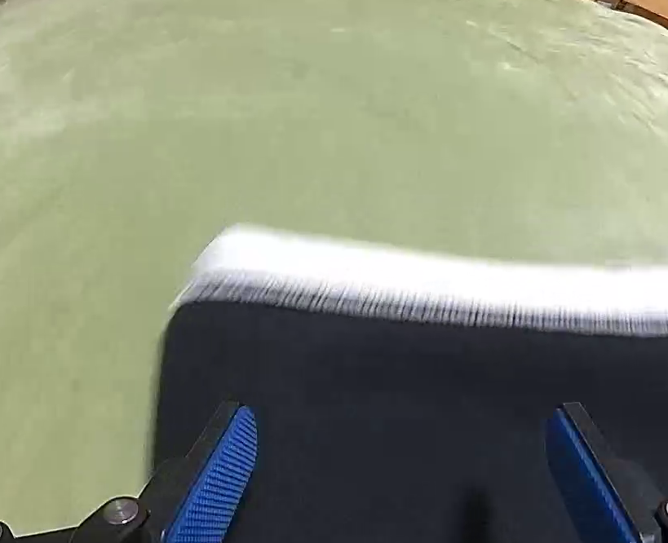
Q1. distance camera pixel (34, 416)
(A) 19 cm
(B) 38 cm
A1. (A)

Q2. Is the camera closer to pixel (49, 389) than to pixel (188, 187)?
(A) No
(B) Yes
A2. (B)

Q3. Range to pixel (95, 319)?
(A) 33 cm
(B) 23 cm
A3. (B)

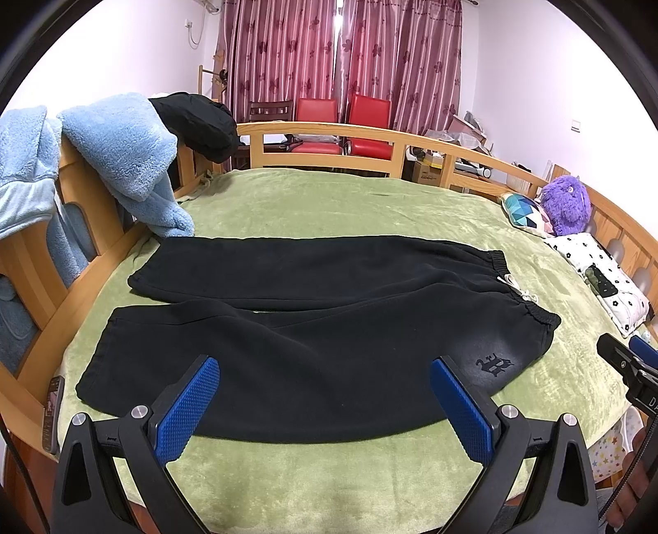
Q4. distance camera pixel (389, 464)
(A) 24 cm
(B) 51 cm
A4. (A)

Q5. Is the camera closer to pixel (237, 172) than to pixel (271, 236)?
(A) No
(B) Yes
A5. (A)

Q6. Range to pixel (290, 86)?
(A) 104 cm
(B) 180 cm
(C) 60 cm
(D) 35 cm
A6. (B)

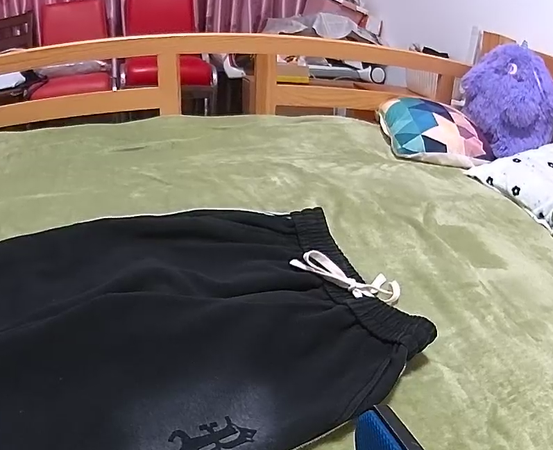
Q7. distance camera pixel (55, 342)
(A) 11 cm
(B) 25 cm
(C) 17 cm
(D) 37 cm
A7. (D)

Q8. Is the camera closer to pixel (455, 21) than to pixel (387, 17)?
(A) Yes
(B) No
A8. (A)

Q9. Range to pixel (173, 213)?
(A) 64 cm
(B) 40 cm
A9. (A)

